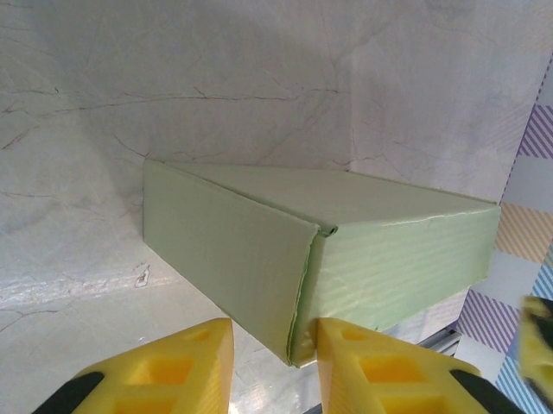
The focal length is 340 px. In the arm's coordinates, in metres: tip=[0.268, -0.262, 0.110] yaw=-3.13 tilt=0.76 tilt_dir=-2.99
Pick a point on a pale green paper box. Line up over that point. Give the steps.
Pale green paper box: pixel (289, 247)
Where the gripper would land: (272, 335)
Error right in the image ≈ 0.005 m
Error up in the image ≈ 0.025 m
Image right, in the arm's axes = (cos(yaw), sin(yaw)) = (cos(-3.13), sin(-3.13)) = (-1.000, -0.012)
Image up, in the arm's axes = (-sin(yaw), cos(yaw)) = (0.012, -1.000)
Move = error right × image right + error up × image up = 0.005 × (-1.000, -0.012) + 0.025 × (0.012, -1.000) = (-0.005, -0.025) m
Goal = tip + move = (0.268, -0.262) + (-0.005, -0.025) = (0.263, -0.287) m
Distance to move = √((-0.005)² + (-0.025)²) = 0.025 m
Lined up to begin with (within 0.02 m)? 0.025 ≥ 0.02, so no
